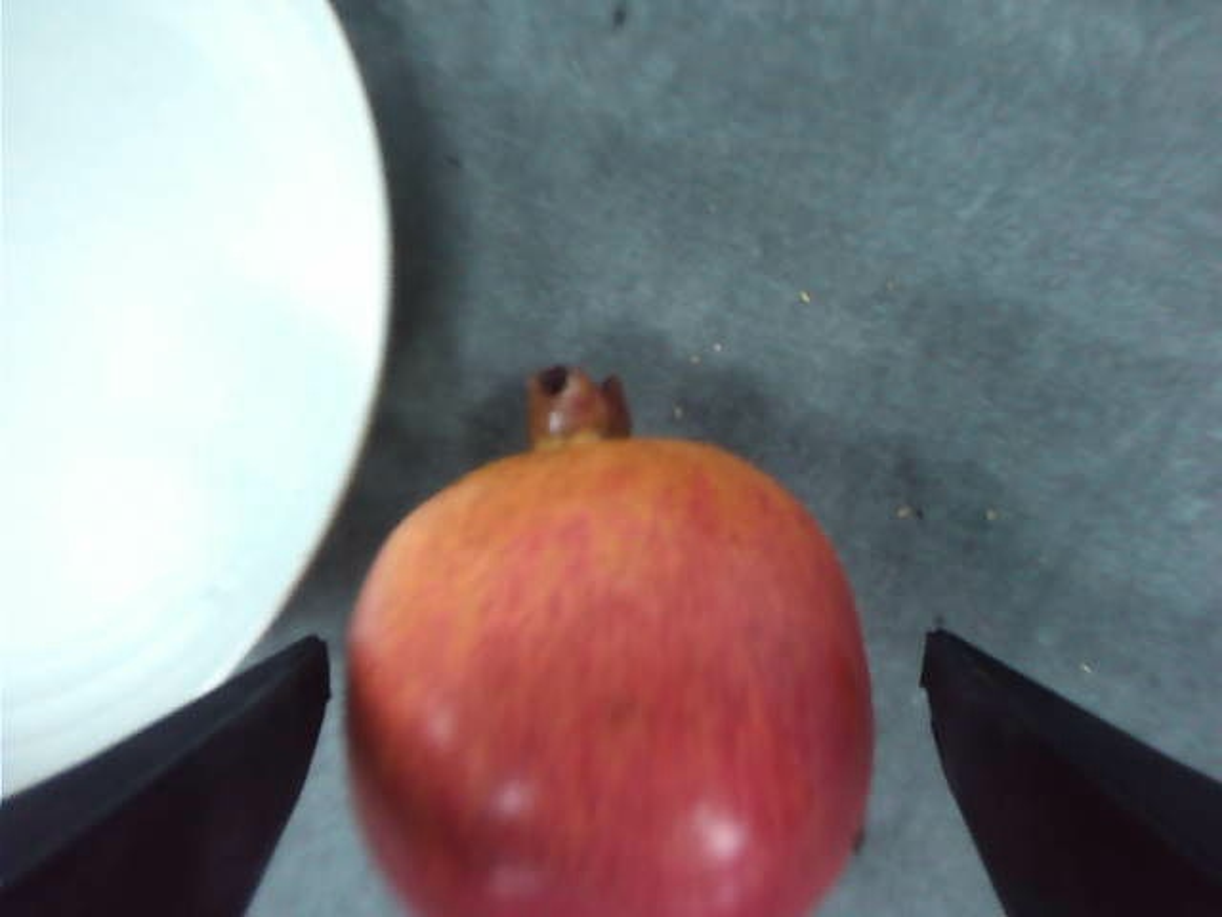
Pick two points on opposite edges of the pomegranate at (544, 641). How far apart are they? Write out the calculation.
Physical size ≈ 6.6 cm
Edge pixels: (348, 641), (862, 641)
Apparent size = 862 - 348 = 514 px
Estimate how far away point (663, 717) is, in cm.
9.2
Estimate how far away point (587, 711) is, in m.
0.092
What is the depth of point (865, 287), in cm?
16.7
